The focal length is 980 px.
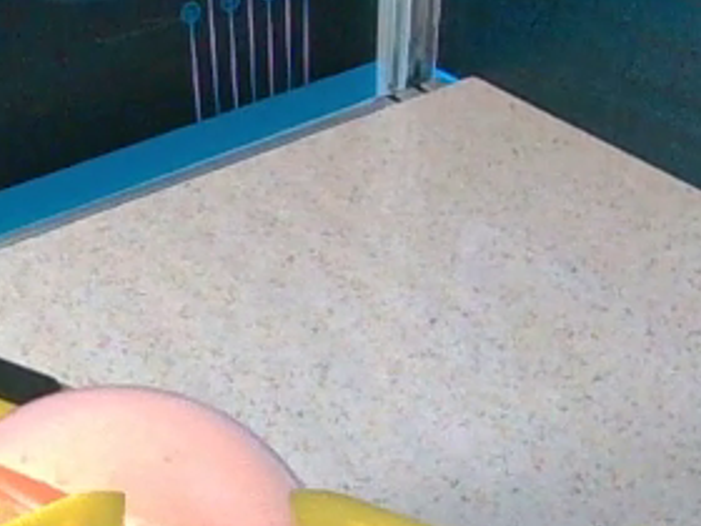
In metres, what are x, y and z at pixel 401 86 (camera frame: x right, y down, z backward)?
(0.045, -0.162, -0.902)

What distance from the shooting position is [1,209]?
0.708 m

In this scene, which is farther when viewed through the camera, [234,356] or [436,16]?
[436,16]

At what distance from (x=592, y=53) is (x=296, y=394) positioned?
380mm

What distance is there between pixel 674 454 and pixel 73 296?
0.351 m

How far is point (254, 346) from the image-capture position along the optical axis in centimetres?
57.7

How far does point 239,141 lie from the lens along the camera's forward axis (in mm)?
801

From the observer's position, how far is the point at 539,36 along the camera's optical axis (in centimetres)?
79.9

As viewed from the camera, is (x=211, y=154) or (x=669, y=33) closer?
(x=669, y=33)

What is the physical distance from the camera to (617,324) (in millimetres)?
610

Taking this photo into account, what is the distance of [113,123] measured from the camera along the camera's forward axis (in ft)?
2.488

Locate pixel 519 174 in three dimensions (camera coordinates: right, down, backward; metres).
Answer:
(0.121, -0.066, -0.741)

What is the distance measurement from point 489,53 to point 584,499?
0.453 m

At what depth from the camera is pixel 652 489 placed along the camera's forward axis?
511mm

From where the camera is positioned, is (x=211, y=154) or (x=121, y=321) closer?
(x=121, y=321)

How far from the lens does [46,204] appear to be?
71.7cm

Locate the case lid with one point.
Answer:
[153,464]

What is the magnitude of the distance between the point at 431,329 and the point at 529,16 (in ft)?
1.068
